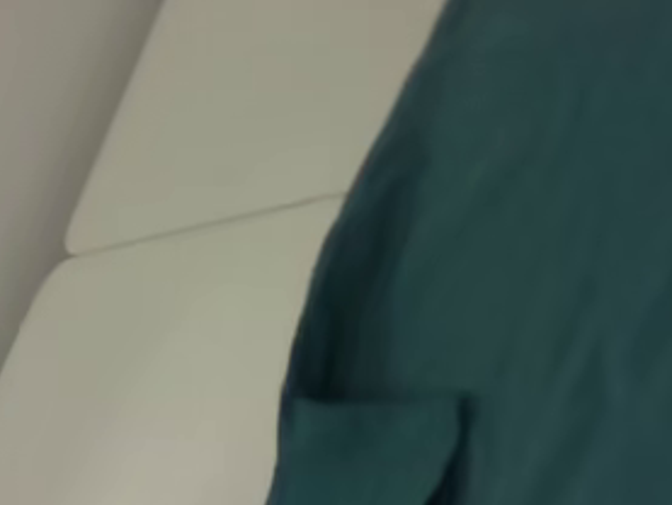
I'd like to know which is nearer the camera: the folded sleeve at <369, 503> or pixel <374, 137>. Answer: It looks like the folded sleeve at <369, 503> is nearer.
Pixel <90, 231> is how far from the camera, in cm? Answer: The camera is 87.6cm from pixel <90, 231>.
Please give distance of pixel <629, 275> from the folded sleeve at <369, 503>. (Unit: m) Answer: That's roughly 0.123m.
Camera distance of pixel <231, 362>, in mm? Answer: About 669mm from the camera.
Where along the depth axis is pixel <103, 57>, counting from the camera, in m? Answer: Somewhere near 0.975m.
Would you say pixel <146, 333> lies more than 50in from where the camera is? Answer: No.
